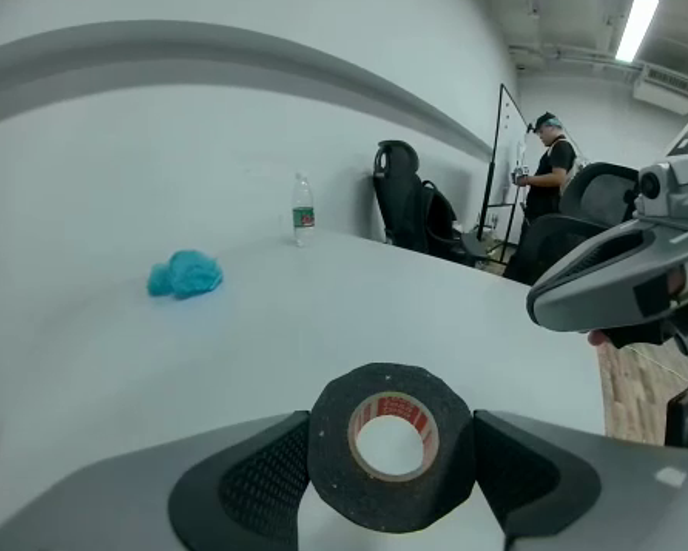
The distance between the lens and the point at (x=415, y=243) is 113 cm.
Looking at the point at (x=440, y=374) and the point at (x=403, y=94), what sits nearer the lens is the point at (x=440, y=374).
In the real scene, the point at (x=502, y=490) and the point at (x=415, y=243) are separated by 115 cm, point to point.
